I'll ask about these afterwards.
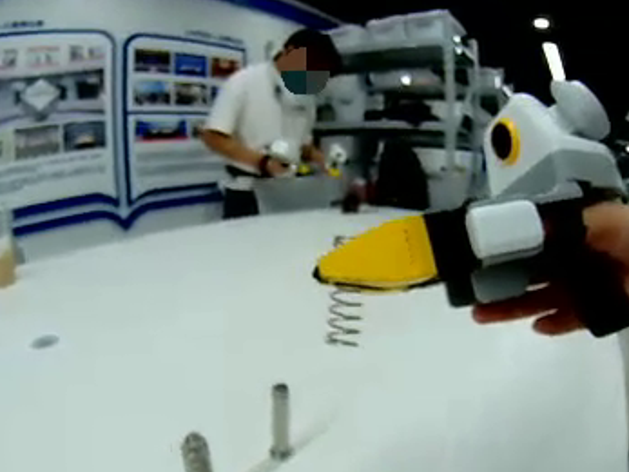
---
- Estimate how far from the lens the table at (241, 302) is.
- About 0.54 m
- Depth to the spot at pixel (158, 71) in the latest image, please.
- About 2.18 m
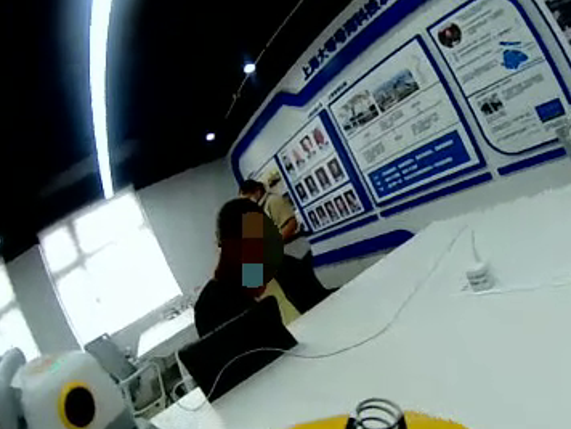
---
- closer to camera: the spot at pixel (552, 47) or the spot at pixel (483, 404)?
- The spot at pixel (483, 404)
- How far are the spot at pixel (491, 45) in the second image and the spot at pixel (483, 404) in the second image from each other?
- About 2.18 m
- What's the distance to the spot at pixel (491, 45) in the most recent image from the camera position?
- About 1.65 m
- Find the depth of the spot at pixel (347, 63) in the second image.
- About 2.69 m
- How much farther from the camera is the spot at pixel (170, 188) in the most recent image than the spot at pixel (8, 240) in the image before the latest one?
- 4.25 m
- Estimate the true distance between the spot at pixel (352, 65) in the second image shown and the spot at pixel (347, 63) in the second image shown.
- About 0.06 m
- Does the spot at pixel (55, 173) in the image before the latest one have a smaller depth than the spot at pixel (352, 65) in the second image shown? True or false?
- True
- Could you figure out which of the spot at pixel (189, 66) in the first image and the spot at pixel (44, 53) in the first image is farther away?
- The spot at pixel (189, 66) in the first image
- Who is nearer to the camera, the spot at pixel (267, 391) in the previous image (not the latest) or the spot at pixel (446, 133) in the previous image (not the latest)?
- The spot at pixel (267, 391) in the previous image (not the latest)
